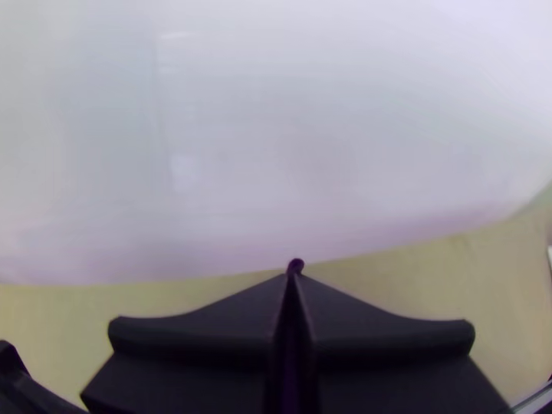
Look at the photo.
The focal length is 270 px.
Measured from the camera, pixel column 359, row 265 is 24.4 centimeters away.
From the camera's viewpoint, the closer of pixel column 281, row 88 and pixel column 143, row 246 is pixel column 281, row 88.
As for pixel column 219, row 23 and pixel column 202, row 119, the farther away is pixel column 202, row 119.
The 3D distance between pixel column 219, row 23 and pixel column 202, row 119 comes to 9.4 centimeters.
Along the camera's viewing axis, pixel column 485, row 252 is 28.0 centimeters out.
